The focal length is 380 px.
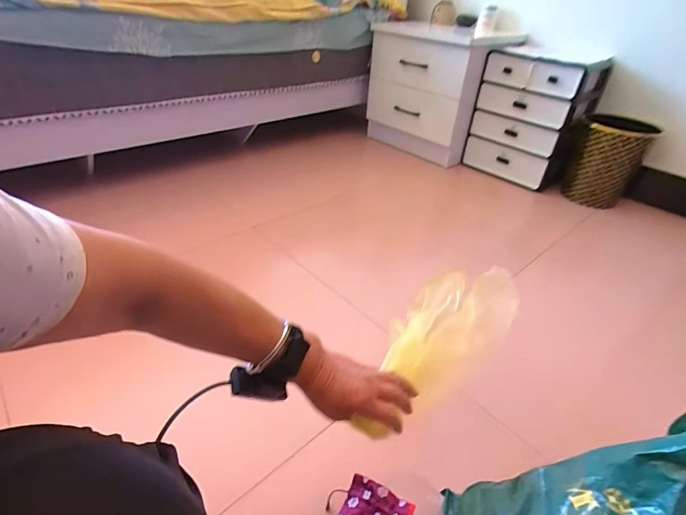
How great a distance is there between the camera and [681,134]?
119.7 centimetres

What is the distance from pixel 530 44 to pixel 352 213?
86.5 centimetres

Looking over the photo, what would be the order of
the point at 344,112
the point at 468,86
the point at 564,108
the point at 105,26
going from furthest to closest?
the point at 344,112 → the point at 468,86 → the point at 564,108 → the point at 105,26

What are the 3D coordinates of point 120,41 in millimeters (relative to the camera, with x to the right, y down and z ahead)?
(-574, -556, 985)

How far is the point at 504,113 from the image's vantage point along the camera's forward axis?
131.9 centimetres

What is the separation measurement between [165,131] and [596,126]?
1.335 meters

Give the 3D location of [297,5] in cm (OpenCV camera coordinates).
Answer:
(-14.3, -78.7, 119.1)

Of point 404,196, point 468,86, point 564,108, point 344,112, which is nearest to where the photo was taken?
point 564,108

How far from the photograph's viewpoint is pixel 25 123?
0.961m

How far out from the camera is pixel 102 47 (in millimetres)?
976

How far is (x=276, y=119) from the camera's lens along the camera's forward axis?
1440 millimetres

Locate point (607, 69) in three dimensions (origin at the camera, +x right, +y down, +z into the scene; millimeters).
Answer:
(827, -587, 1194)

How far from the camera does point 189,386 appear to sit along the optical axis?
1.309ft

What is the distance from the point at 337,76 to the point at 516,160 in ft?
2.473

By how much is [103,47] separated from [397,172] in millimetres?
1029

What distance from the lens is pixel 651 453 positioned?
0.370 meters

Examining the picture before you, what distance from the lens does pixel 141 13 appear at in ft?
3.283

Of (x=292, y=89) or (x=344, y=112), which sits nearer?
(x=292, y=89)

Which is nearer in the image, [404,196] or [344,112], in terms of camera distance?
[404,196]

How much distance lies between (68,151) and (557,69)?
1433mm

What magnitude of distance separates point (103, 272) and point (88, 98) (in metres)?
0.976

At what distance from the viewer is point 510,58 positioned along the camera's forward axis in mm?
1200

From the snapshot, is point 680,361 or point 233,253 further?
point 680,361
